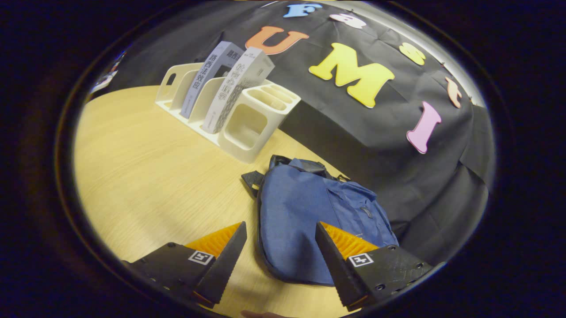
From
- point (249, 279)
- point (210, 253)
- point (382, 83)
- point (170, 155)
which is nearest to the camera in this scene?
point (210, 253)

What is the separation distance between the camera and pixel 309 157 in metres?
0.587

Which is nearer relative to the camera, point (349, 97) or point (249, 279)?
point (249, 279)

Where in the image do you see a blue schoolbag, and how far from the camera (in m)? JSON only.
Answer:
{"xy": [309, 221], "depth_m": 0.209}

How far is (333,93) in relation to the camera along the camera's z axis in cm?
52.7

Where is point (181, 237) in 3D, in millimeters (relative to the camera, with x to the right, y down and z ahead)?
(-122, 93, 131)

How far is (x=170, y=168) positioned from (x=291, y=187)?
0.217 metres

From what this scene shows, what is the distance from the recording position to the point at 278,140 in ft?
1.788

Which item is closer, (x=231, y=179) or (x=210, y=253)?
(x=210, y=253)

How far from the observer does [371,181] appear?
652 millimetres

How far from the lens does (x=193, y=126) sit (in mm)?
302

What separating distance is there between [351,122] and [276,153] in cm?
38.5

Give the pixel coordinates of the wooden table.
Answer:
(146, 168)

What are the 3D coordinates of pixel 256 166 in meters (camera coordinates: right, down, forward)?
(-0.054, -0.014, 0.327)

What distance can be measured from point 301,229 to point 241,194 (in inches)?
4.67

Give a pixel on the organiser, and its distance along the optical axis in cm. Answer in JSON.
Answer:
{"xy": [247, 123], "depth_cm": 27.5}

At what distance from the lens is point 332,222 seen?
22.9cm

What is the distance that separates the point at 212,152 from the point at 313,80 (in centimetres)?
57.3

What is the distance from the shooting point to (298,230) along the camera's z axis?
18.6 cm

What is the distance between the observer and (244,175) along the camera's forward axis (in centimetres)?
26.2
